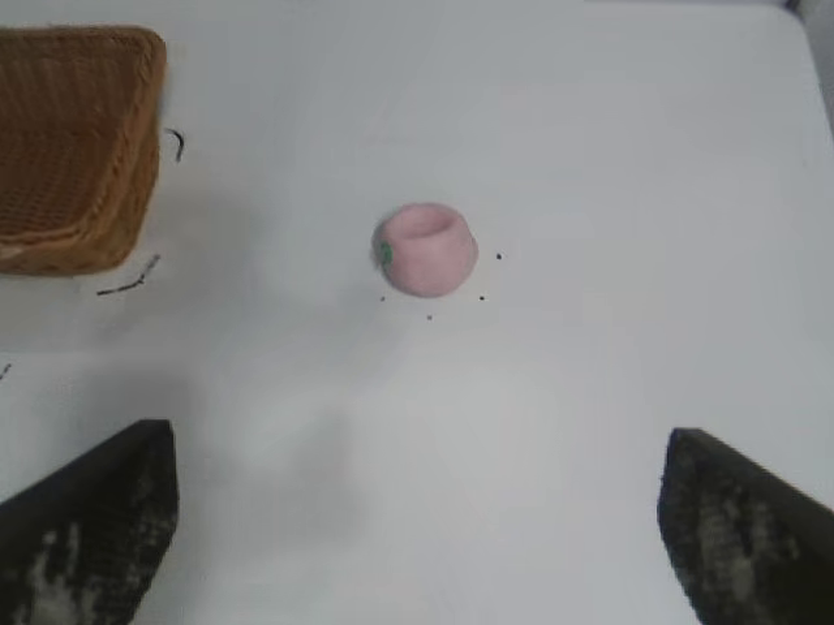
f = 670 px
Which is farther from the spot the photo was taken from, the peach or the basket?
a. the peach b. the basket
b
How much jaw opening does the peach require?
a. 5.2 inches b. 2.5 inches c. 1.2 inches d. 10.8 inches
b
